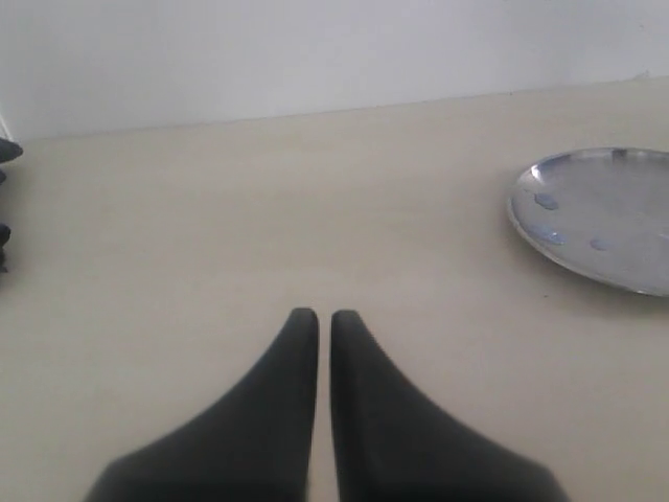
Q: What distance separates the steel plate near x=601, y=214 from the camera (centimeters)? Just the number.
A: 41.7
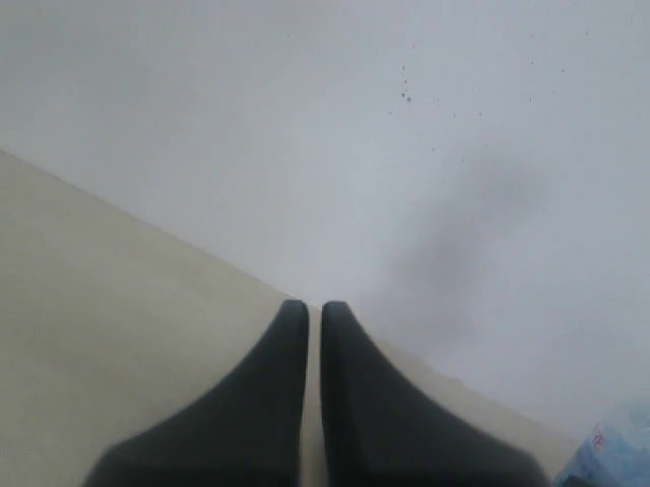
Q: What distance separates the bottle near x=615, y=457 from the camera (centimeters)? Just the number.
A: 43.4
